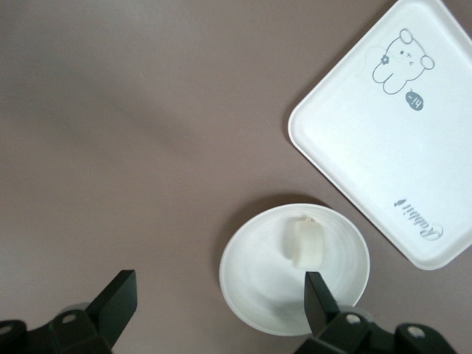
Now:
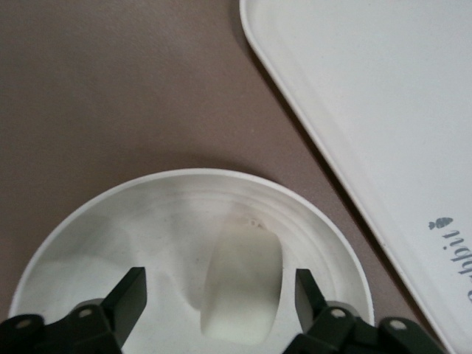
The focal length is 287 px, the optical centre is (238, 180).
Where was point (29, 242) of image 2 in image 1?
[214, 243]
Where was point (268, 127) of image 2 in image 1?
[308, 176]
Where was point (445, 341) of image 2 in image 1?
[410, 256]
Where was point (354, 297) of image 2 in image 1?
[360, 244]
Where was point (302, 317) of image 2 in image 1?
on the gripper
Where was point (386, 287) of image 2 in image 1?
[377, 236]
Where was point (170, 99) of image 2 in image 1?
[263, 173]
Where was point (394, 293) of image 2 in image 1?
[382, 238]
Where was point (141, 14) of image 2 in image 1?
[245, 140]
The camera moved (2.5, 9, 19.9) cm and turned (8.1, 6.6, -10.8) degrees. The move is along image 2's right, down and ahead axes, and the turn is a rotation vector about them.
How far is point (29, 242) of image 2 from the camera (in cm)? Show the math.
In image 1: (214, 243)
Lens distortion: small
Without the rotation = (214, 243) rotated by (-8.1, -6.6, 10.8) degrees = (162, 279)
Parallax in x = 162 - 29 = 133 px
Pixels from centre = 162 - 238 = -76 px
Depth = (focal length * move right - pixels from centre * move ahead) / parallax = (287 * 2.5 - (-76) * 19.9) / 133 = (717.5 - (-1512.4)) / 133 = 2229.9 / 133 = 16.8 cm
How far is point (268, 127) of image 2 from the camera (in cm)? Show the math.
In image 1: (308, 176)
Lens distortion: small
Without the rotation = (308, 176) rotated by (-8.1, -6.6, 10.8) degrees = (270, 226)
Parallax in y = 226 - 127 = 99 px
Pixels from centre = 226 - 180 = 46 px
Depth = (focal length * move down - pixels from centre * move ahead) / parallax = (287 * 9 - 46 * 19.9) / 99 = (2583 - 915.4) / 99 = 1667.6 / 99 = 16.8 cm
